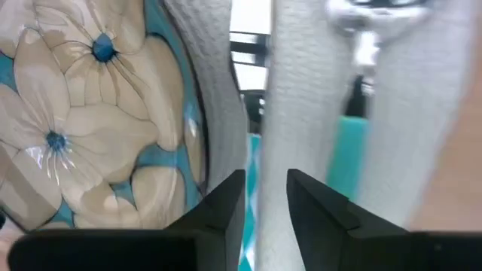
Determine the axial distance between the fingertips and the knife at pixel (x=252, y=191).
16 millimetres.

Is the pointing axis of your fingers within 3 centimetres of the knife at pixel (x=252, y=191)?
Yes.

